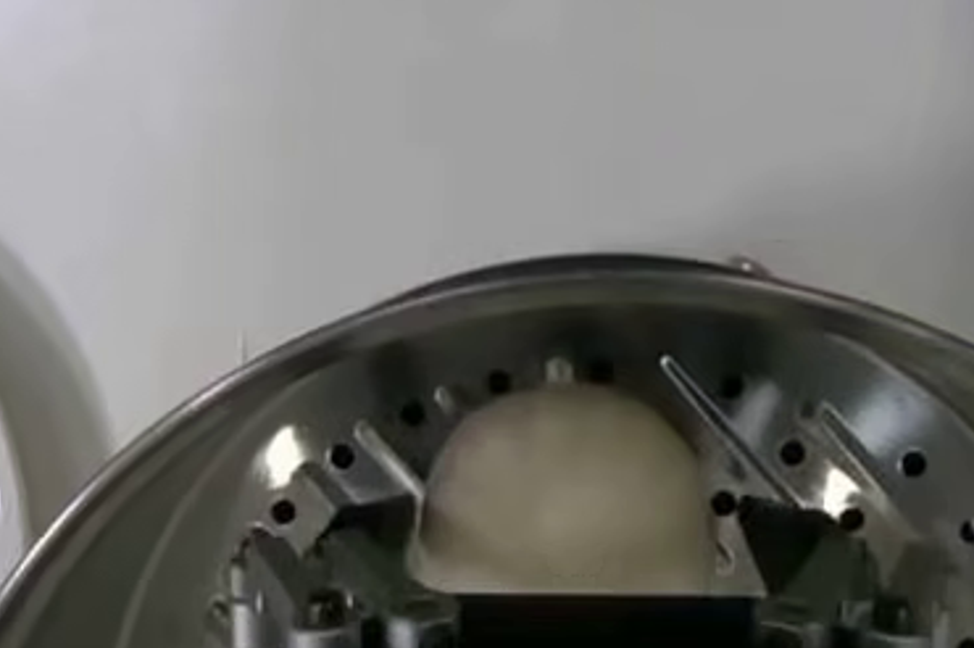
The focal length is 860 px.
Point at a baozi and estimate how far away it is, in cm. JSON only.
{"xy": [556, 493], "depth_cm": 21.6}
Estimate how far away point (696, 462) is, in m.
0.238
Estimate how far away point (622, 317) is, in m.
0.226
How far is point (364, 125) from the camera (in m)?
0.375
